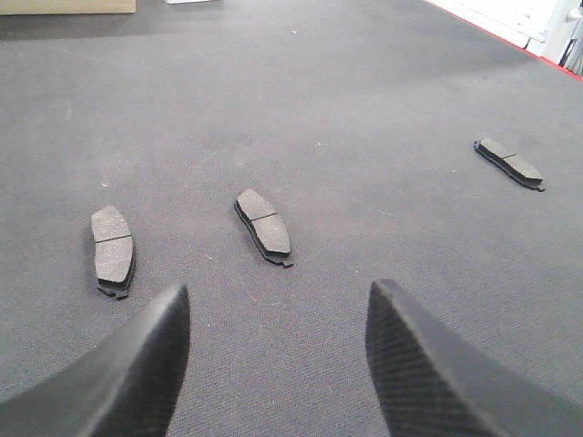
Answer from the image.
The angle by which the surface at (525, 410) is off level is 25°.
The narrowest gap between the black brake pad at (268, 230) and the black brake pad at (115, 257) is 0.11 m.
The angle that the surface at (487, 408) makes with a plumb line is 63°.
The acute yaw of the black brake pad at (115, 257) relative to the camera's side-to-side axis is 68°.
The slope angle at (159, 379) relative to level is 84°.
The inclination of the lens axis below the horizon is 42°.
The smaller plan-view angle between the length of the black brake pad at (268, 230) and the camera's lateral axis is 63°.
